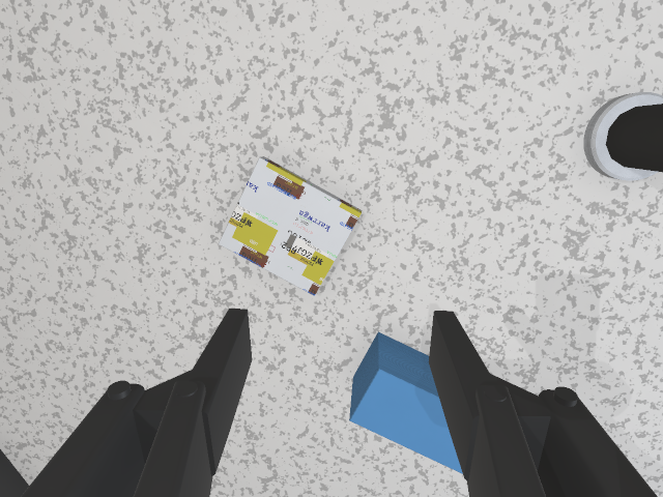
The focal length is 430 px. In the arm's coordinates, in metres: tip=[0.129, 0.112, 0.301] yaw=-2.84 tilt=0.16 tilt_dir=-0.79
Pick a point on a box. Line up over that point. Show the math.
Box: at (289, 226)
Spot straight below the gripper: (365, 190)
Offset right in the picture ≈ -0.087 m
Offset up in the picture ≈ -0.040 m
Picture right, in the arm's axes = (cos(yaw), sin(yaw)) = (cos(-2.84), sin(-2.84)) = (-0.955, -0.297)
Picture up, in the arm's axes = (-sin(yaw), cos(yaw)) = (0.297, -0.955)
Move = offset right × picture right + offset up × picture up = -0.087 × (-0.955, -0.297) + (-0.040) × (0.297, -0.955) = (0.071, 0.064) m
New position = tip + move = (0.129, 0.112) + (0.071, 0.064) = (0.200, 0.176) m
Distance to move = √(0.071² + 0.064²) = 0.096 m
Lined up already (within 0.02 m)? 0.096 ≥ 0.02, so no
